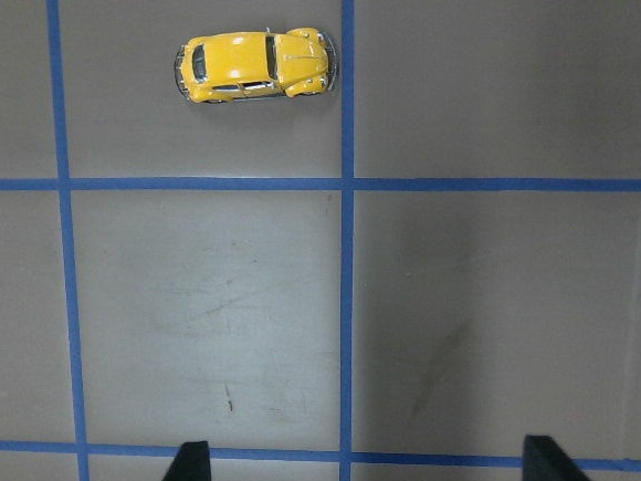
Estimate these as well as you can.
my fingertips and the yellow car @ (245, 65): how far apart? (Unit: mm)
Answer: That's about 308 mm.
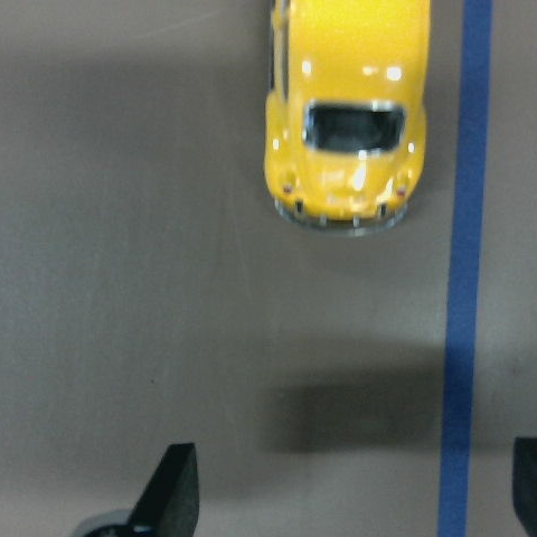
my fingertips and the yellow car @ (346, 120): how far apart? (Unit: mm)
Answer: That's about 100 mm.
